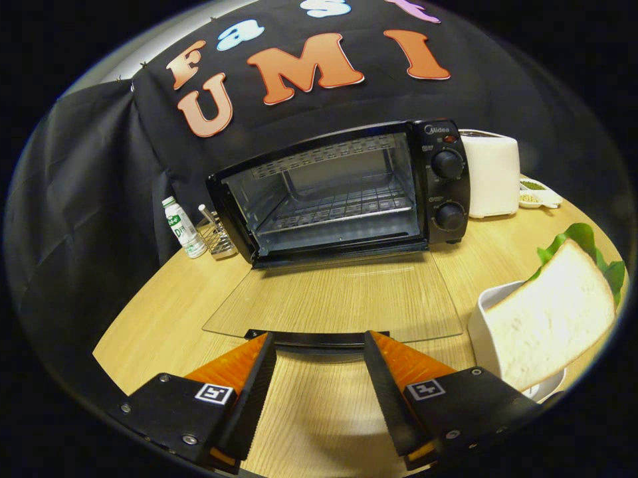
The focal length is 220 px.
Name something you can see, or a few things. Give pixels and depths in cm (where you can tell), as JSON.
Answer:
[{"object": "dark handle", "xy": [316, 337], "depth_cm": 18.3}, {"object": "lettuce leaf", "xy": [588, 249]}, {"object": "toaster oven door", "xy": [342, 295], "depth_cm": 26.0}, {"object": "small bottle", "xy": [183, 229], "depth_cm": 45.1}, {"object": "white toaster", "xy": [489, 174], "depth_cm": 23.7}, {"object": "white holder", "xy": [483, 339], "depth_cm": 12.1}]

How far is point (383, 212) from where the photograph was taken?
296 millimetres

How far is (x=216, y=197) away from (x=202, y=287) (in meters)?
0.218

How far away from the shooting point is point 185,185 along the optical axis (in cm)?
84.0

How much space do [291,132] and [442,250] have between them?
61.2 cm

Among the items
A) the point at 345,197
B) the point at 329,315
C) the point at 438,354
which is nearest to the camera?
the point at 438,354

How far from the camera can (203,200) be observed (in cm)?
87.6

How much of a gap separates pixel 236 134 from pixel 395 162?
0.600 metres

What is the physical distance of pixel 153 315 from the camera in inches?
13.61

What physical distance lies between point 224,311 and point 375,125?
1.151ft

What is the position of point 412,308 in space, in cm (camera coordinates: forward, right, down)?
(21.2, 10.3, 8.6)

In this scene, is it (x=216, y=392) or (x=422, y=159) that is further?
(x=422, y=159)

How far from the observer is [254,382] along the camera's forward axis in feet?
0.257

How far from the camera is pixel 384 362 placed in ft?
0.306

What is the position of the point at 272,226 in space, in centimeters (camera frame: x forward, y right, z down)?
(35.3, -7.7, -2.4)

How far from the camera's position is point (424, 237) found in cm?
25.5

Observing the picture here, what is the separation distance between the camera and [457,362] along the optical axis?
5.68 inches

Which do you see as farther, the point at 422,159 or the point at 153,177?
the point at 153,177
